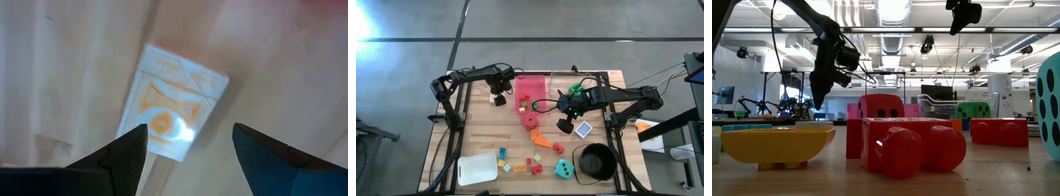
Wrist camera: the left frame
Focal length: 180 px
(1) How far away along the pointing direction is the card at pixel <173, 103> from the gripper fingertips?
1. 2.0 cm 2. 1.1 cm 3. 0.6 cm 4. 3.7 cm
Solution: 4.
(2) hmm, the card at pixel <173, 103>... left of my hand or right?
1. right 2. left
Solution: 2.
